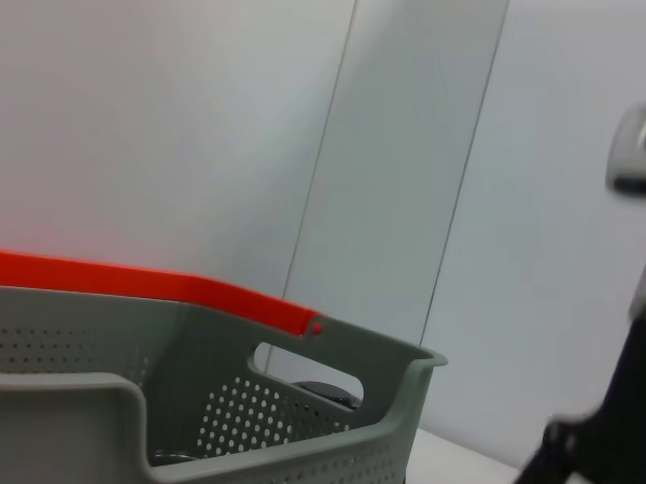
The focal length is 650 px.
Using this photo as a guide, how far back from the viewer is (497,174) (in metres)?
0.966

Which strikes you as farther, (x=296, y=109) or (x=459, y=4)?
(x=459, y=4)

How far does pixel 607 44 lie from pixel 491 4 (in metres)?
0.166

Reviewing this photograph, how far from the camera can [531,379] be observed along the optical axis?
3.043ft

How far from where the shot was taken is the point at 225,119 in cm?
58.4

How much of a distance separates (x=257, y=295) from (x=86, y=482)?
1.106 feet

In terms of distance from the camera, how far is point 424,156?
0.884m

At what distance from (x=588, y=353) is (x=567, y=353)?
26mm

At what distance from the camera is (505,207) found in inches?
37.75

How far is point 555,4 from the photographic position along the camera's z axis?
3.060 ft

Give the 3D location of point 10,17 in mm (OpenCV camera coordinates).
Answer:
(-197, -142, 419)

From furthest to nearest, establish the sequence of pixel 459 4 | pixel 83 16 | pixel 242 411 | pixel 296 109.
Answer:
pixel 459 4 > pixel 296 109 > pixel 242 411 > pixel 83 16

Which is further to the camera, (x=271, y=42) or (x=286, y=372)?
(x=286, y=372)

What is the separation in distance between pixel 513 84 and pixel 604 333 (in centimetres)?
37.4

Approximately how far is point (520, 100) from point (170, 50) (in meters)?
0.593

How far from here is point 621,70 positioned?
887mm

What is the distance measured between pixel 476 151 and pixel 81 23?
65.9cm

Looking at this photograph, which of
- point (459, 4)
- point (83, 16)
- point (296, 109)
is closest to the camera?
point (83, 16)

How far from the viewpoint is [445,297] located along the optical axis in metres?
1.001

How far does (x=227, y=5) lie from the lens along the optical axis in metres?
0.557

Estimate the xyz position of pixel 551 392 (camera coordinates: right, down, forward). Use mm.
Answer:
(316, 208, 912)

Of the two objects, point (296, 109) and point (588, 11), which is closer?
point (296, 109)

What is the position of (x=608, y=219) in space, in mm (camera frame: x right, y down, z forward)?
(383, -30, 888)
